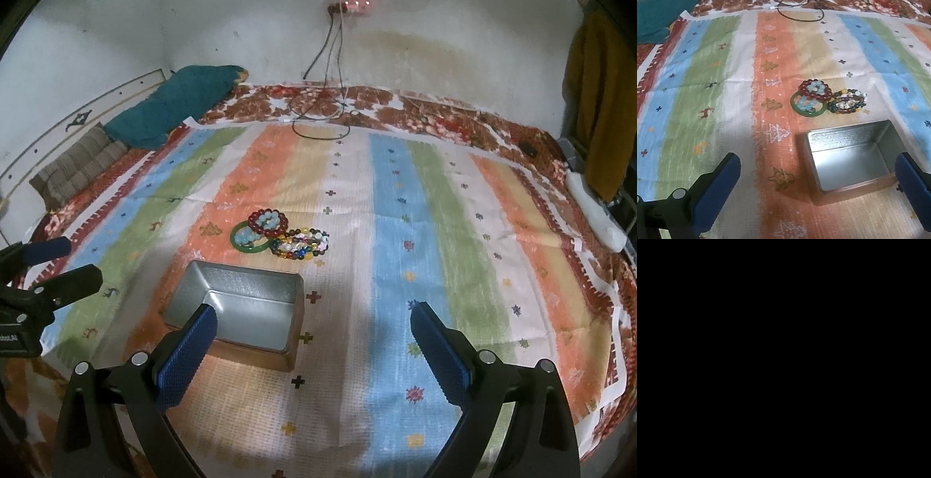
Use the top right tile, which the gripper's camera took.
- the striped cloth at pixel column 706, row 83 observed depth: 414 millimeters
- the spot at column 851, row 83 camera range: 415 millimeters
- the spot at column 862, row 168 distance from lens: 286 millimeters
